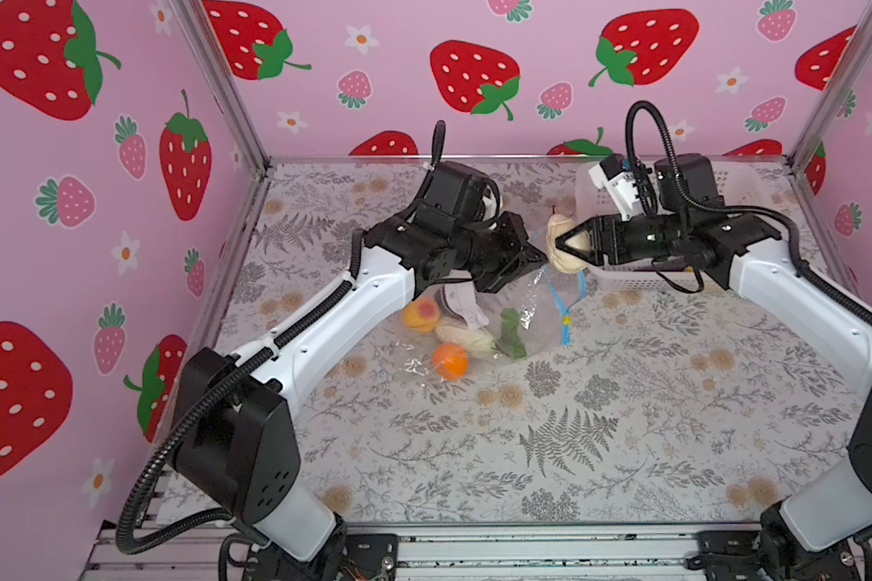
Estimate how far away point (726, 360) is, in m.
0.95
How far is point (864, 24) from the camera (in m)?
1.02
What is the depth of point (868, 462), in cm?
48.4
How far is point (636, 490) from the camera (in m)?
0.82
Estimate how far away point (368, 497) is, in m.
0.82
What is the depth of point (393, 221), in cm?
61.6
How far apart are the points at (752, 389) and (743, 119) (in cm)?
57.3
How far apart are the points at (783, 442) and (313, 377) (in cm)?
73.2
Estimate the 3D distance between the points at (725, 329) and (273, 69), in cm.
97.0
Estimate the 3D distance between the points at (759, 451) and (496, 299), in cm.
47.7
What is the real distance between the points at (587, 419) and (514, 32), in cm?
68.3
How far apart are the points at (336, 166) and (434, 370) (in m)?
0.56
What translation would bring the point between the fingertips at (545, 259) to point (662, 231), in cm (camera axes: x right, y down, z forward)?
14.4, -4.2, -8.2
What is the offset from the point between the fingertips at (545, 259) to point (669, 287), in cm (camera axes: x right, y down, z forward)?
15.8, 3.2, -6.0
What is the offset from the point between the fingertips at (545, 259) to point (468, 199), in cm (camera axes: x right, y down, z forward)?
-10.0, -8.1, -14.8
